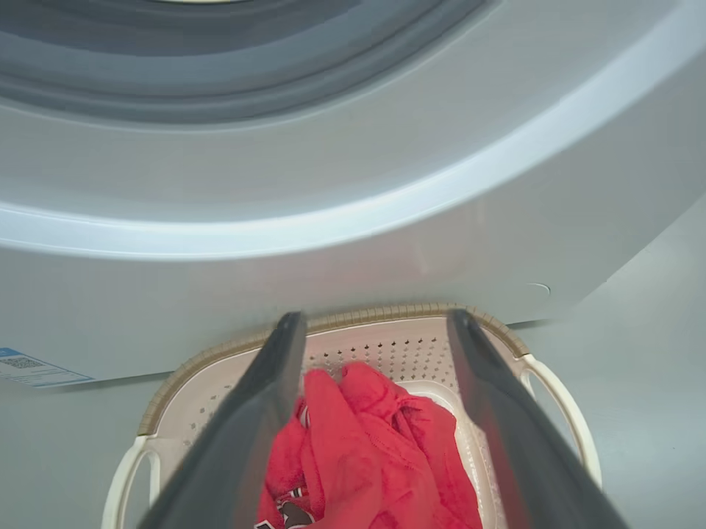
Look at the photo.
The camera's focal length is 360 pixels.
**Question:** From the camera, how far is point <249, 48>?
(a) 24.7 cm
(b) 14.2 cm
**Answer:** b

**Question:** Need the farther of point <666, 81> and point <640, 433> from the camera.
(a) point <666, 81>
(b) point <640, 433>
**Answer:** b

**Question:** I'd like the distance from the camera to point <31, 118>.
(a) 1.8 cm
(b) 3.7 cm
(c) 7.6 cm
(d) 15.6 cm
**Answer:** d

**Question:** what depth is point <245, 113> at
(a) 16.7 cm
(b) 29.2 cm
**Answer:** a

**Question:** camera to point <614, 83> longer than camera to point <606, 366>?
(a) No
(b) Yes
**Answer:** a

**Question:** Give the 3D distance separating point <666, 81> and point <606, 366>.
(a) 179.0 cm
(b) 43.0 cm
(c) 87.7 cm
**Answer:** b

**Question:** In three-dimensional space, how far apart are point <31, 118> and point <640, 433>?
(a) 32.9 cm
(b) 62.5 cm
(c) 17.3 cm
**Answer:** b

